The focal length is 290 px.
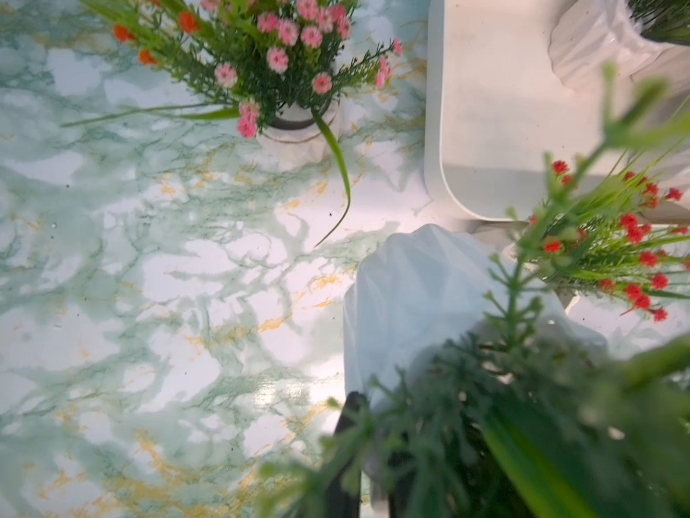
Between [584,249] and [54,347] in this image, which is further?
[54,347]

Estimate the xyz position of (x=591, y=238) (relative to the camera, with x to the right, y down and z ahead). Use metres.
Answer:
(0.161, -0.012, 0.176)

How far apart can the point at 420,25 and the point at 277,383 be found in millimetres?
390

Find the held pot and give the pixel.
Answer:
(412, 304)

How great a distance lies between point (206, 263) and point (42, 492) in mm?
254

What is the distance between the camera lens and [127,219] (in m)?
0.300

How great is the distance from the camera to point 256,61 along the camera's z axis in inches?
6.32

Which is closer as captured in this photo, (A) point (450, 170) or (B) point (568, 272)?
(B) point (568, 272)

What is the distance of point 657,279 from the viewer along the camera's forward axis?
0.159 meters

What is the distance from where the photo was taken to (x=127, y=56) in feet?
0.948

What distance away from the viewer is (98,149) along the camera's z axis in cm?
29.4

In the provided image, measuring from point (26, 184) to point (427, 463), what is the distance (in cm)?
40.5

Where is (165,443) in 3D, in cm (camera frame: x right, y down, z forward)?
(-17.8, 17.3, 31.6)

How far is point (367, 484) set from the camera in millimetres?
121

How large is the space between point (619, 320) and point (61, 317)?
0.610 m

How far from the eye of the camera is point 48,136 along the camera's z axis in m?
0.292

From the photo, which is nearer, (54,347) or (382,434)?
(382,434)

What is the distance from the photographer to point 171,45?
0.160 metres
